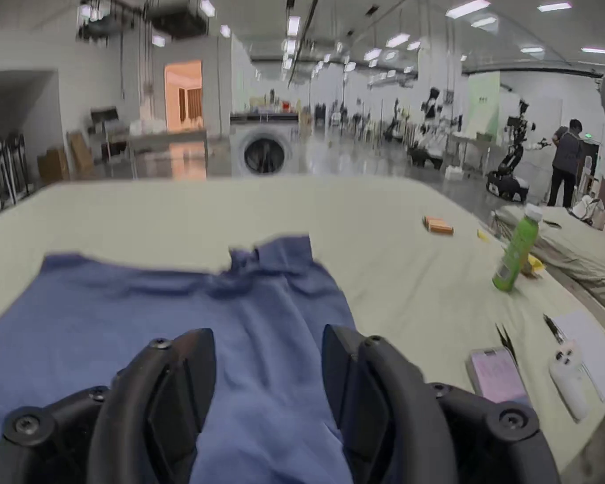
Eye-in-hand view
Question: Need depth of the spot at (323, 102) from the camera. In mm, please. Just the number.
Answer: 6940

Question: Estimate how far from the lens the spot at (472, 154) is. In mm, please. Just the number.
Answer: 4697

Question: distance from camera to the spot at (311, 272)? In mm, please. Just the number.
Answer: 437

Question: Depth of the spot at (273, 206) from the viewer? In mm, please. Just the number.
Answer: 735

